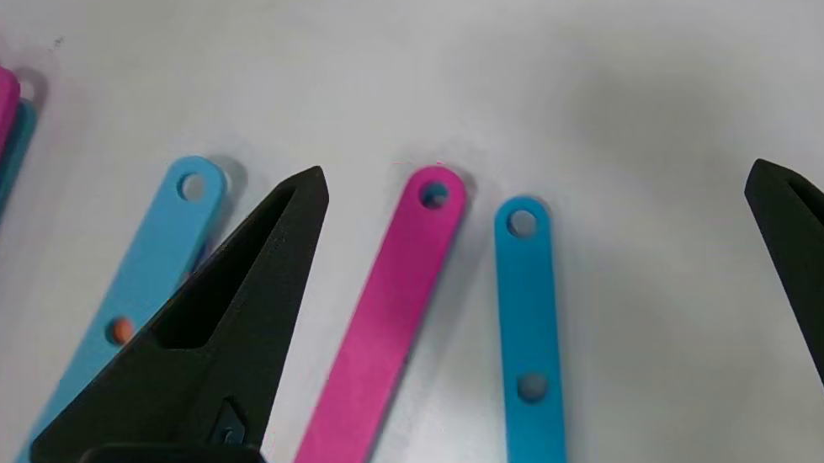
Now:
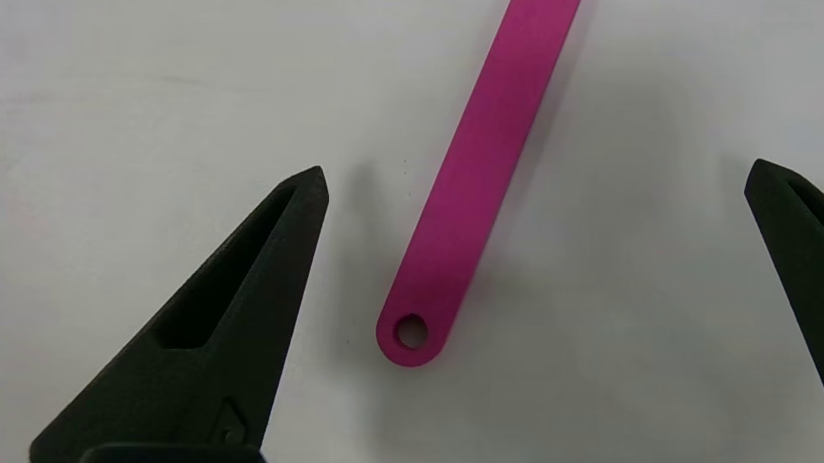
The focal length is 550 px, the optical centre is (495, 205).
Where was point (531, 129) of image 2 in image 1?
out of view
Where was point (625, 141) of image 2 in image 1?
out of view
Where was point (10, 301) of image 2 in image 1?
out of view
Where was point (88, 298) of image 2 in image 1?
out of view
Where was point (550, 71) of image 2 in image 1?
out of view
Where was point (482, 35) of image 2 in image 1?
out of view
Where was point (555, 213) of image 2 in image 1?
out of view
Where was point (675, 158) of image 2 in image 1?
out of view
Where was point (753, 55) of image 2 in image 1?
out of view
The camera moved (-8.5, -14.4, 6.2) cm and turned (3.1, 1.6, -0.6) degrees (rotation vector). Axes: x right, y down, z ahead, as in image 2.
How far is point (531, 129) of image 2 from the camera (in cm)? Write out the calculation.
Match in image 1: out of view, so can't triangulate
Depth by eye ≈ 15.6 cm
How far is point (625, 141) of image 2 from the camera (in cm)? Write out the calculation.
Match in image 1: out of view, so can't triangulate
Depth by eye ≈ 15.5 cm
